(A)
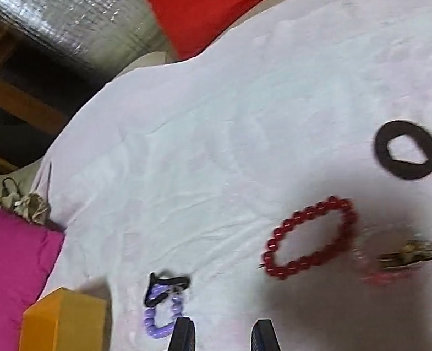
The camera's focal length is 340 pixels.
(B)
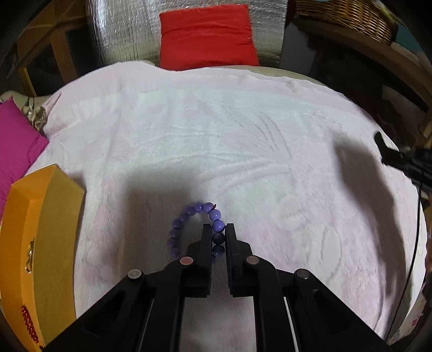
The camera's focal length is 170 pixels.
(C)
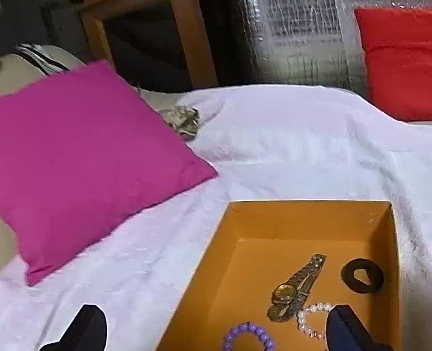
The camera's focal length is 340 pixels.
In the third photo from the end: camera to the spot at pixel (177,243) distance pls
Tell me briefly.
33.3 centimeters, roughly.
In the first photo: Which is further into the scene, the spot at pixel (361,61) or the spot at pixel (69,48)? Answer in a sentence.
The spot at pixel (69,48) is further.
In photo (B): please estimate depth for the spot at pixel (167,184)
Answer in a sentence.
It's about 17.3 centimeters away.
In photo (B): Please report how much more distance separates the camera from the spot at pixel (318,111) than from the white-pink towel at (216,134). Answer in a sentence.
The gap is 5.0 centimeters.
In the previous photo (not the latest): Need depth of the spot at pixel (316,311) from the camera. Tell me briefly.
4.1 centimeters, roughly.
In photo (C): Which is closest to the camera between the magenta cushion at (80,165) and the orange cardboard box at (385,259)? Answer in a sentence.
The orange cardboard box is the nearer one.
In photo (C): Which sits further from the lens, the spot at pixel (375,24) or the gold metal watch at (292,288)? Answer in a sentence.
That would be the spot at pixel (375,24).
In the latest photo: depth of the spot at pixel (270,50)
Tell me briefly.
Close to 113.0 centimeters.
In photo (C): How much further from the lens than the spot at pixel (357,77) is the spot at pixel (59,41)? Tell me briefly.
Roughly 307.7 centimeters.
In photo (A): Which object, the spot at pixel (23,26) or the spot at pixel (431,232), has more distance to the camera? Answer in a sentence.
It would be the spot at pixel (23,26).
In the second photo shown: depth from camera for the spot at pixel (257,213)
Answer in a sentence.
That's 15.3 centimeters.
